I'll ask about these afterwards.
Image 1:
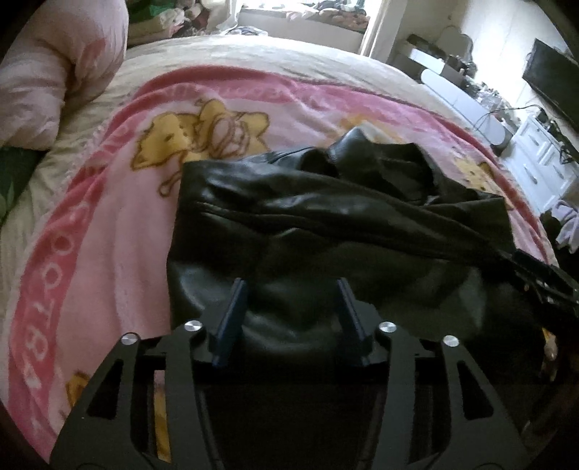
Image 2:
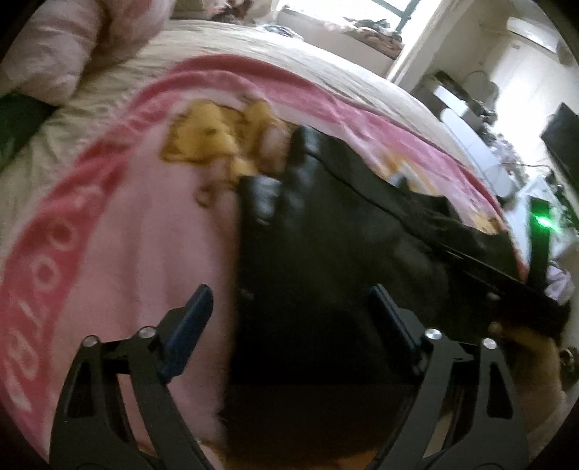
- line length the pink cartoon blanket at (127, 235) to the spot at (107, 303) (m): 0.056
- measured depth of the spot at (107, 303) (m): 0.109
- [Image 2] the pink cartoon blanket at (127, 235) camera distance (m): 0.141
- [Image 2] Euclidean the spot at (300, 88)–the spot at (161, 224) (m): 0.395
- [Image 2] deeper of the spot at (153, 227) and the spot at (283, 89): spot at (283, 89)
